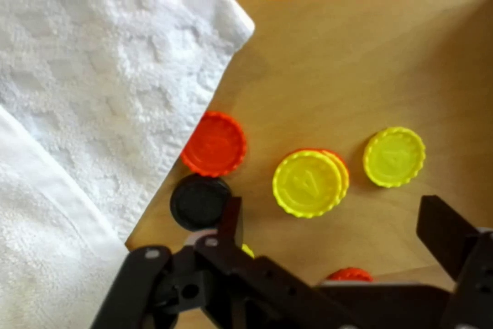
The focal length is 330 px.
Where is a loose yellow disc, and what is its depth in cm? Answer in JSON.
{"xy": [394, 157], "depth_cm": 17.1}
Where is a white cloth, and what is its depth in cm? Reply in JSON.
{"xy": [89, 91], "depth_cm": 13.7}
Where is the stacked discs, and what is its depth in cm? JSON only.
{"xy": [308, 183], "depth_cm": 15.5}
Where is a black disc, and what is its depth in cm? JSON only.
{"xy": [199, 202], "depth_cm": 16.9}
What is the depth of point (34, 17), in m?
0.12
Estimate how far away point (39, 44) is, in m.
0.12
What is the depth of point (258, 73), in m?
0.15
